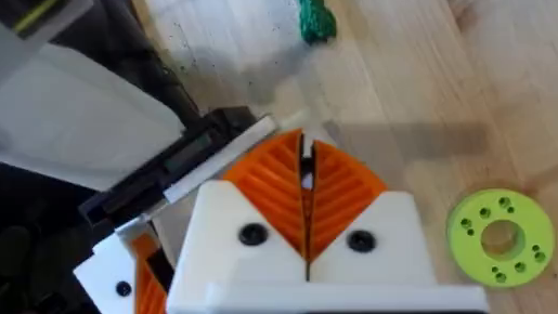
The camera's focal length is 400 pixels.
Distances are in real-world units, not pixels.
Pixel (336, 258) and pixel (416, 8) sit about 31.1 cm from each other.
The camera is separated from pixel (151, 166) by 21.3 cm.
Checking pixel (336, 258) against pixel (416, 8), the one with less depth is pixel (336, 258).
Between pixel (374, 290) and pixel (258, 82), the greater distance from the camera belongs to pixel (258, 82).
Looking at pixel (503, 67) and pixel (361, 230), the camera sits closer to pixel (361, 230).
